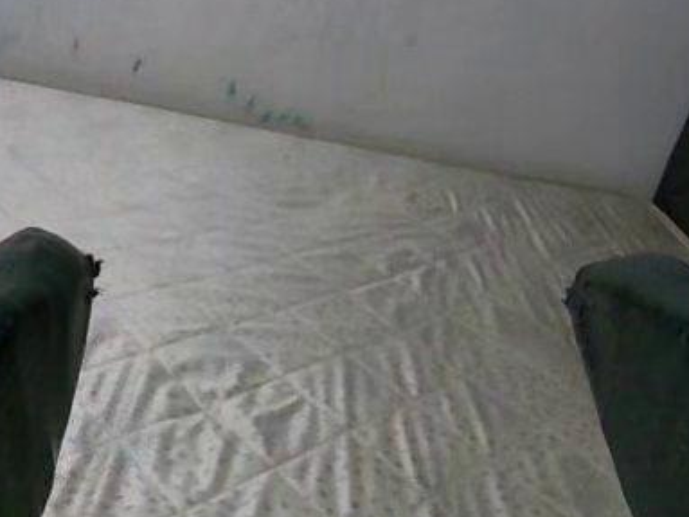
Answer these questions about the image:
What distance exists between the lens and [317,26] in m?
1.314

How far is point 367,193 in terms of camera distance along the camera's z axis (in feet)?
3.954

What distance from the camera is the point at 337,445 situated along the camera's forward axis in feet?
2.247

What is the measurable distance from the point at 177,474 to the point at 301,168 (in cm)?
71.5

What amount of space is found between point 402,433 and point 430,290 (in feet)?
0.944

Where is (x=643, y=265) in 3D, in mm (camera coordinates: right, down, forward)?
(38, 1, 98)

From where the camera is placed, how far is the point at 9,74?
52.42 inches

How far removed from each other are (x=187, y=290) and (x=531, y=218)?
652 mm

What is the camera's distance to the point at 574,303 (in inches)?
4.28

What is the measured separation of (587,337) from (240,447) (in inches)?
22.92

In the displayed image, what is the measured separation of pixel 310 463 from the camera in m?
0.656

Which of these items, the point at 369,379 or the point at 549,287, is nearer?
the point at 369,379

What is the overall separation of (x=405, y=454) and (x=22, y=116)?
87.0cm

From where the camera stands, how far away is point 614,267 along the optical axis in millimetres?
100

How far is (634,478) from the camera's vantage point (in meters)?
0.094

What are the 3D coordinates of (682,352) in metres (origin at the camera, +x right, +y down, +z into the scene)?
(0.035, 0.010, 0.081)

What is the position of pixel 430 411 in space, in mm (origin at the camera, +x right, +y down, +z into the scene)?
(86, 155, 762)

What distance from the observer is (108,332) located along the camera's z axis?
743 millimetres

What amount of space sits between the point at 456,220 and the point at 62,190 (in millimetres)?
603

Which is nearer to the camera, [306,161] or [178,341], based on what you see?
[178,341]

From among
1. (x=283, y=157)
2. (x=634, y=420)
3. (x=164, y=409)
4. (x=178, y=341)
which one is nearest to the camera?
(x=634, y=420)

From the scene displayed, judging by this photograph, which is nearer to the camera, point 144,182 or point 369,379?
point 369,379

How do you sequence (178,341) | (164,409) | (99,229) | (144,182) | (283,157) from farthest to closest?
1. (283,157)
2. (144,182)
3. (99,229)
4. (178,341)
5. (164,409)
